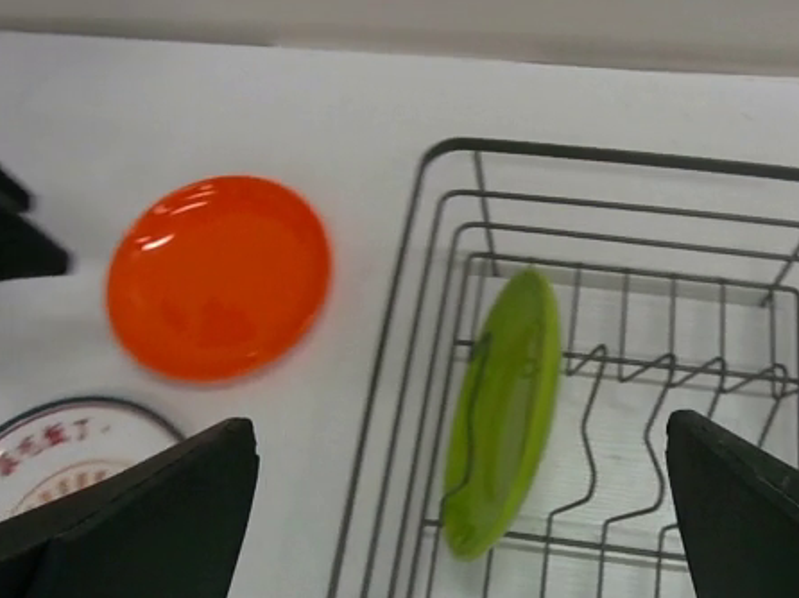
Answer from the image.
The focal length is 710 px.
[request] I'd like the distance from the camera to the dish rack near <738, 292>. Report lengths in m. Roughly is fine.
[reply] 0.46 m
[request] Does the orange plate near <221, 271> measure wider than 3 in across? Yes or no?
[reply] yes
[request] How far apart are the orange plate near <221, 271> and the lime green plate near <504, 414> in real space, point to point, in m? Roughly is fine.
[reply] 0.25 m
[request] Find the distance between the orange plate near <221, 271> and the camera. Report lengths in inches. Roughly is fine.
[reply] 19 in
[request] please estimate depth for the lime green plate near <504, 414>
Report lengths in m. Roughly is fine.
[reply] 0.34 m
